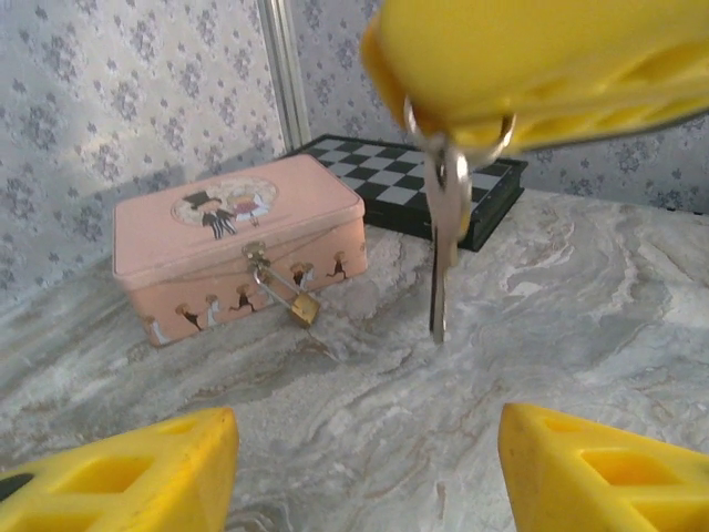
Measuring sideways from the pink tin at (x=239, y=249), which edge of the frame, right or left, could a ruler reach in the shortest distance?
left

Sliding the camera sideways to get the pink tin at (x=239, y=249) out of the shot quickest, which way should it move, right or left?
right

